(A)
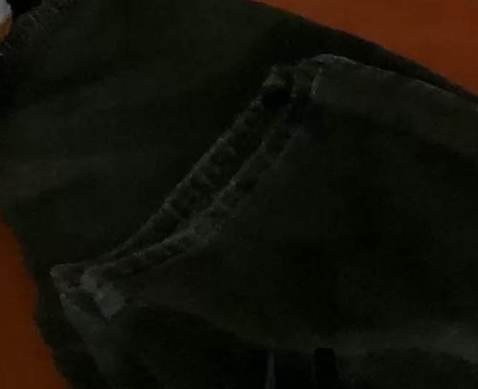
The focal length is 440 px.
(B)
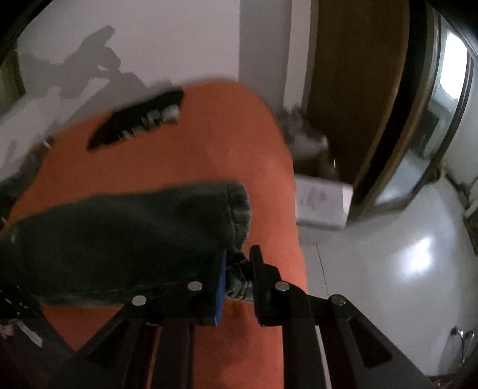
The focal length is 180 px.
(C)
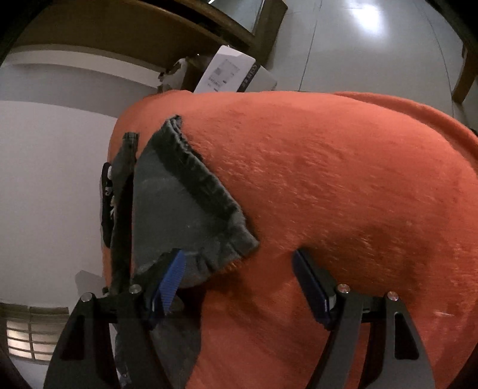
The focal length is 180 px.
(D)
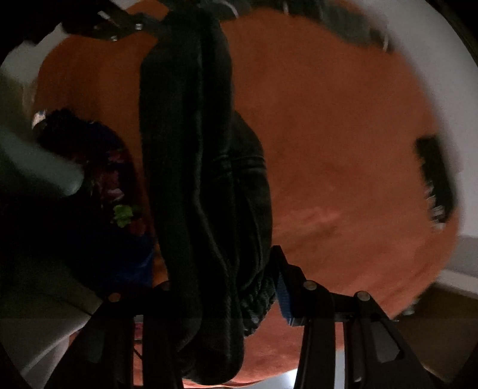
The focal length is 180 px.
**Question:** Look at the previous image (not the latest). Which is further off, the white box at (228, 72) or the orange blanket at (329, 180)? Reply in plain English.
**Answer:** It would be the white box.

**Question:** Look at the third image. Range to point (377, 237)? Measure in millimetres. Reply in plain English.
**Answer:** Estimated at 77 mm.

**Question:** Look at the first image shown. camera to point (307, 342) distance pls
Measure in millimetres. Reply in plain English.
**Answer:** Approximately 179 mm.

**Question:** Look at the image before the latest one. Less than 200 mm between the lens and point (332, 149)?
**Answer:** yes

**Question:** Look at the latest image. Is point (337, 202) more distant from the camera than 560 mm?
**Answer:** no

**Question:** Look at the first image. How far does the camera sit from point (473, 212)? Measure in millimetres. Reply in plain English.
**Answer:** The camera is 175 mm from point (473, 212).

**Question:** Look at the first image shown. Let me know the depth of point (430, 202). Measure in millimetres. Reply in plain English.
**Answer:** Roughly 186 mm from the viewpoint.

